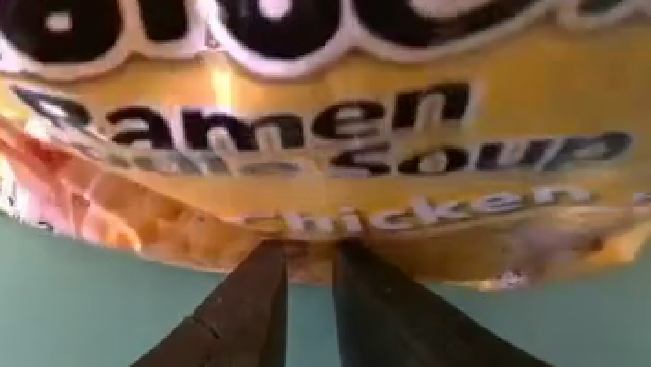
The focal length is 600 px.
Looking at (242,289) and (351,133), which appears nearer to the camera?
(351,133)

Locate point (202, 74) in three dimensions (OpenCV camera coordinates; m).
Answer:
(-0.011, -0.010, 0.052)

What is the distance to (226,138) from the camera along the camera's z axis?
0.060 metres

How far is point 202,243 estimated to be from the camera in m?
0.102

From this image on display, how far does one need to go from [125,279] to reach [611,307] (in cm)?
9.9

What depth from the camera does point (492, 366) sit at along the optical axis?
2.57 inches

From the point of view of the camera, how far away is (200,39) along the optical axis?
0.049 metres

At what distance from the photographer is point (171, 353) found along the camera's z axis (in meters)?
0.064

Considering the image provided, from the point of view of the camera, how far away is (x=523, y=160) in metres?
0.068

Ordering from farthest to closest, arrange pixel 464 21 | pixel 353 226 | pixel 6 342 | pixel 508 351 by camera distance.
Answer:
pixel 6 342
pixel 353 226
pixel 508 351
pixel 464 21

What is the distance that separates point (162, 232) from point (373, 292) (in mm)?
39

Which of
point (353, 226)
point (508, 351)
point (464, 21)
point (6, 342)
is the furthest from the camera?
point (6, 342)

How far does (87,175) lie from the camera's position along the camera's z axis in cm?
9.7

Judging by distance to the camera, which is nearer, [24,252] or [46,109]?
[46,109]

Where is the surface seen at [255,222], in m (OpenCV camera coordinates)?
(-0.011, 0.006, 0.093)

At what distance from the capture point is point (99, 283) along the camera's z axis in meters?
0.123

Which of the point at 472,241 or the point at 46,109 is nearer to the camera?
the point at 46,109

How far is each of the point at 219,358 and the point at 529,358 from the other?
0.033 metres

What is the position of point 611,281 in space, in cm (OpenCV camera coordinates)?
(5.7, 2.0, 12.7)

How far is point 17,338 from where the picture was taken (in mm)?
120

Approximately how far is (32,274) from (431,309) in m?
0.089

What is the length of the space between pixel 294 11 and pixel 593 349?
0.348 feet

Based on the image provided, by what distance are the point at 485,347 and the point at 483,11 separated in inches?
1.53
